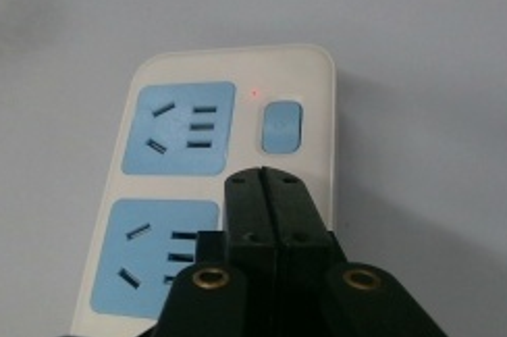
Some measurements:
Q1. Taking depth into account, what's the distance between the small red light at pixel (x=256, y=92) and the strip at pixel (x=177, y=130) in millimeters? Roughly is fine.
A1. It's about 28 mm.

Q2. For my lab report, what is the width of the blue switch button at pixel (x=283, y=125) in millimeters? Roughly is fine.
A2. Close to 11 mm.

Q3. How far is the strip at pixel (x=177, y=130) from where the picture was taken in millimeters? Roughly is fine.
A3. It's 144 mm away.

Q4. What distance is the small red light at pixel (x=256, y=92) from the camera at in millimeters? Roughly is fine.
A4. Somewhere near 142 mm.

